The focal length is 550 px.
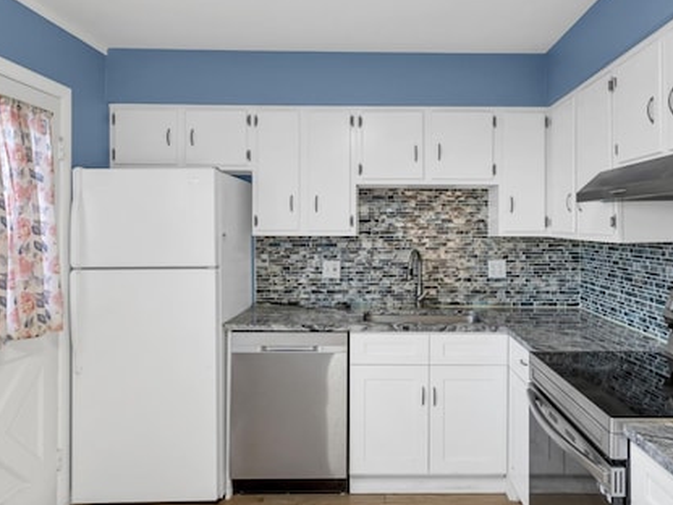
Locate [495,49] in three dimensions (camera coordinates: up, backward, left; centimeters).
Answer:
(122, -319, -96)

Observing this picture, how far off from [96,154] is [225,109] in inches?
30.5

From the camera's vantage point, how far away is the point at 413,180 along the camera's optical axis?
326 centimetres

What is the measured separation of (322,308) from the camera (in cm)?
351

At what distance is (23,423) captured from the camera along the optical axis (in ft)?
8.63

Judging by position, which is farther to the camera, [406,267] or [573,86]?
[406,267]

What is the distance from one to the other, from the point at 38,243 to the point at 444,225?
227cm

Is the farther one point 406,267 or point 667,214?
point 406,267

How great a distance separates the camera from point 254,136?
10.8 feet

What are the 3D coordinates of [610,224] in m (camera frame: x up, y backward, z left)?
(0.13, -2.33, -1.20)

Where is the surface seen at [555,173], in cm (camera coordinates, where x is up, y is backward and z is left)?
(45, -308, -127)

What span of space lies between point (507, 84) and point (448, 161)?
607 millimetres

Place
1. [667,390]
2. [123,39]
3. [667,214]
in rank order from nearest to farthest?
[667,390], [667,214], [123,39]

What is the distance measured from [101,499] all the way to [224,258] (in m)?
1.37

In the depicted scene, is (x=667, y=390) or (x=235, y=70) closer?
(x=667, y=390)

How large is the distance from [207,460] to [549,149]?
2.58 meters

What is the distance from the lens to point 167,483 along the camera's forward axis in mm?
2914

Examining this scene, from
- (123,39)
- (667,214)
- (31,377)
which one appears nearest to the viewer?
(667,214)

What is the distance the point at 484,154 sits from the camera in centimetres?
324

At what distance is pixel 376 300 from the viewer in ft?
11.7

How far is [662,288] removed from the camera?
7.98 feet

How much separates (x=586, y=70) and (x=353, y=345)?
184 cm

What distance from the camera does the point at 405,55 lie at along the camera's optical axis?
129 inches
